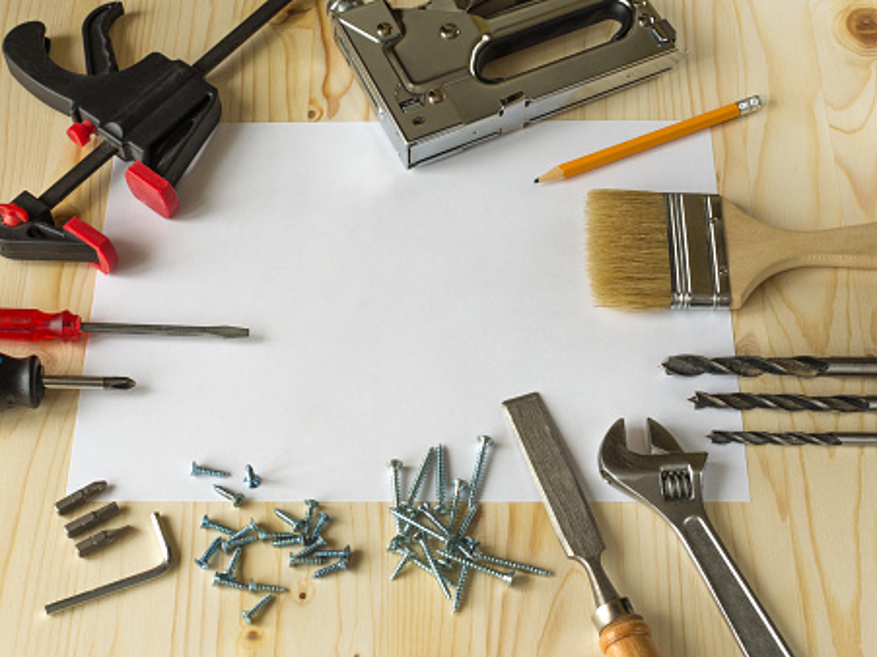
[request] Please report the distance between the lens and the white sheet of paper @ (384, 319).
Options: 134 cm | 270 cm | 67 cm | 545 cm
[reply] 67 cm
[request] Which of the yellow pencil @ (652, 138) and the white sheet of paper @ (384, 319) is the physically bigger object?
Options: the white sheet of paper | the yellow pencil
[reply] the white sheet of paper
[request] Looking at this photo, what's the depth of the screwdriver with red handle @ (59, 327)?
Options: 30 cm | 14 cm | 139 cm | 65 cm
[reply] 65 cm
